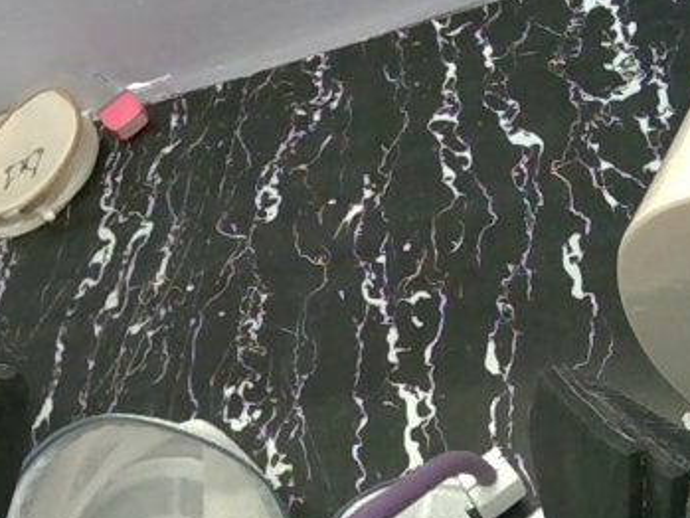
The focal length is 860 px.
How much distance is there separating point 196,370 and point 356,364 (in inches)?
5.22

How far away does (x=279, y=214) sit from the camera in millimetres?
708

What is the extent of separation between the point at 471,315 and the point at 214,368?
0.646 feet

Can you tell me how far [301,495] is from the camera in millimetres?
543

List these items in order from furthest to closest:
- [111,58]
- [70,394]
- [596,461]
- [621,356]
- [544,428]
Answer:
1. [111,58]
2. [70,394]
3. [621,356]
4. [544,428]
5. [596,461]

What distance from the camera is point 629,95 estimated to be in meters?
0.63

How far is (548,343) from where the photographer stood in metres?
0.54

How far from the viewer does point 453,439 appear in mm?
524

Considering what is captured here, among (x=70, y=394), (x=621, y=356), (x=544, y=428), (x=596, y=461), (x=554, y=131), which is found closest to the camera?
(x=596, y=461)

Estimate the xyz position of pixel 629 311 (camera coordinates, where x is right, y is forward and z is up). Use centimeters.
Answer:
(12.5, 37.9, -2.3)

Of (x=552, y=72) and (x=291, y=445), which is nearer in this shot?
(x=291, y=445)

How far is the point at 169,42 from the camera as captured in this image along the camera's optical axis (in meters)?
0.86

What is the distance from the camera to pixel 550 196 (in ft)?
1.99

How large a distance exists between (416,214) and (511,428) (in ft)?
0.64

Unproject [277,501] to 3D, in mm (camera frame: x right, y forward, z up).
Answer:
(-39, 485, -139)

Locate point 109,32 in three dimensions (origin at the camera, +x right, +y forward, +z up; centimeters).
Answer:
(-23.6, 86.0, 22.7)

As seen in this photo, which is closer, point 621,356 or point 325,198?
point 621,356

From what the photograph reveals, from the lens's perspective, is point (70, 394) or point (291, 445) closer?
point (291, 445)

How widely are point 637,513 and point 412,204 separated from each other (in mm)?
557

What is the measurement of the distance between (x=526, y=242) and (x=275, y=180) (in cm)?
24.0

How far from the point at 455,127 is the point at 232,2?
274mm

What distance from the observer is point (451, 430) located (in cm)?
52.8

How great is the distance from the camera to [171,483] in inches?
19.08
